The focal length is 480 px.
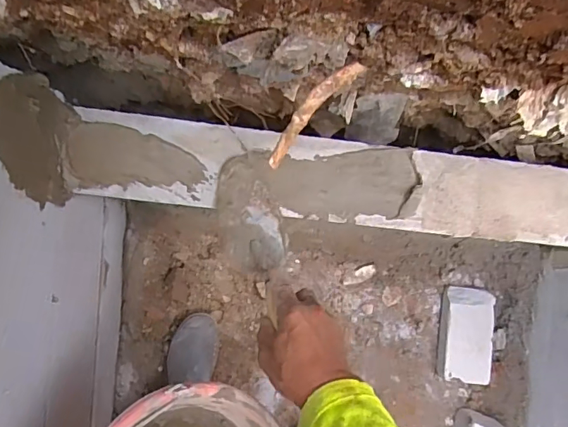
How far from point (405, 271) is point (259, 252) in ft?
1.972

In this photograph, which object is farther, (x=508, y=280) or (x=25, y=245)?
(x=508, y=280)

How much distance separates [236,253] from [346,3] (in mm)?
316

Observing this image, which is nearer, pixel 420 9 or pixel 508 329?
pixel 420 9

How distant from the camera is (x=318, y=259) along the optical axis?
1036 mm

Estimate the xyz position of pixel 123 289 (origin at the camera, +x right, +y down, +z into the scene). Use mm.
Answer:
(-311, 148, 933)

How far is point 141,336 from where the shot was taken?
37.88 inches

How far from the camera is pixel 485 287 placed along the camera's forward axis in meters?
1.097

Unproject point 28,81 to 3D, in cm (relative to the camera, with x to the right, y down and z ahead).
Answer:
(-23.5, -12.1, 44.3)

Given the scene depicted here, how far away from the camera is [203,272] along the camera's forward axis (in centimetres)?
99.7

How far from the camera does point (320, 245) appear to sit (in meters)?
1.022

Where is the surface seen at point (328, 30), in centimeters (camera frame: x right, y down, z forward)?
(3.4, -13.9, 36.4)

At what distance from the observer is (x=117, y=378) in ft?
3.047

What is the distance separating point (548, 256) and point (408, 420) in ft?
1.534

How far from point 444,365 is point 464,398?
0.332 ft

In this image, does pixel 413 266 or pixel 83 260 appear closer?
pixel 83 260

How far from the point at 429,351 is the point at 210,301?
1.653ft

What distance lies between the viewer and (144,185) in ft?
1.853

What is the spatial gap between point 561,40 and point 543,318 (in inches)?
32.99

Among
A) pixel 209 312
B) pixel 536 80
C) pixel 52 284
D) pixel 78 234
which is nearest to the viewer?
pixel 536 80

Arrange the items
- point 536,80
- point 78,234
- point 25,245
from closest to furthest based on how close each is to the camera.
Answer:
point 536,80 → point 25,245 → point 78,234

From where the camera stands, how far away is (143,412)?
417 millimetres

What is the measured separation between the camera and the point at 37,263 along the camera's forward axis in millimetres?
500
